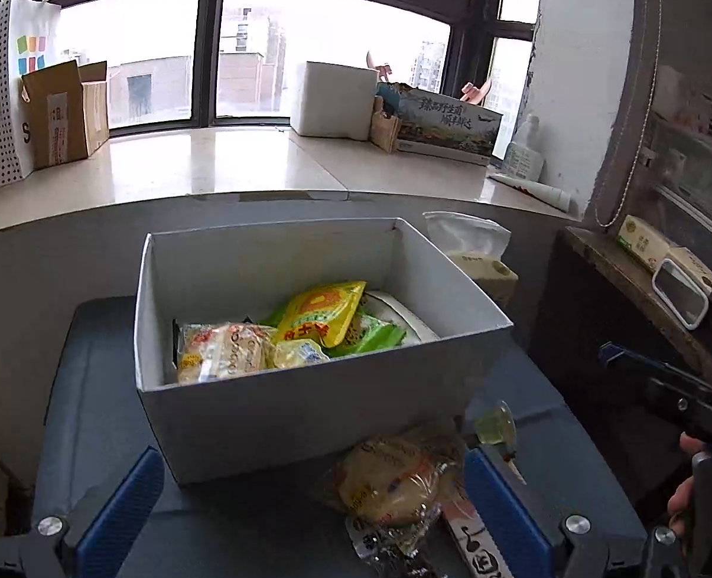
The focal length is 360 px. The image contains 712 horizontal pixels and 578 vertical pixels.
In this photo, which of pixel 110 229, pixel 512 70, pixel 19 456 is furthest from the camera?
pixel 512 70

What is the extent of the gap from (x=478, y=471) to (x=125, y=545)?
4.08 inches

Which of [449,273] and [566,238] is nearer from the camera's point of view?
[449,273]

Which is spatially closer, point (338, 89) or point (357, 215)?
point (357, 215)

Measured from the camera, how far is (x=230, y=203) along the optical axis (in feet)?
1.361

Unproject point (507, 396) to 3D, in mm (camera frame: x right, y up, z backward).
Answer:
(181, -119, -386)

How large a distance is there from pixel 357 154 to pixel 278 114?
38.4cm

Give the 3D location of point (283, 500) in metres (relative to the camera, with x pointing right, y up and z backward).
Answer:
(-0.054, -0.164, -0.244)

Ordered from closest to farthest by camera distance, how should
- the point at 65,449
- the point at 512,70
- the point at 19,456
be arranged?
the point at 65,449 < the point at 19,456 < the point at 512,70

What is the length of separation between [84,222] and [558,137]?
0.916m

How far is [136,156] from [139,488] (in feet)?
2.109

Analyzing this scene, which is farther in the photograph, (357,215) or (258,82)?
(258,82)

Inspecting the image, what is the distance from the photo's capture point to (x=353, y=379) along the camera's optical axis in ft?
0.770

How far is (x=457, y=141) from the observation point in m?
0.822

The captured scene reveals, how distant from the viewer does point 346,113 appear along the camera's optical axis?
2.492 feet

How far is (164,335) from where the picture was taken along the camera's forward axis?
34.3 cm

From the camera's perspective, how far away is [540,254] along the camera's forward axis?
0.684 metres

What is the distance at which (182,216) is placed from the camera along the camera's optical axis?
397 mm

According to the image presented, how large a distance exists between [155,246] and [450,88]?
3.333ft

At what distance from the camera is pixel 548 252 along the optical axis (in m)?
0.689

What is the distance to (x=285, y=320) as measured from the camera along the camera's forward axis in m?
0.371

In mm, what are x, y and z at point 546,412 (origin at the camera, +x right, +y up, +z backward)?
(231, -137, -372)

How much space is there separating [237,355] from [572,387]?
4.283ft
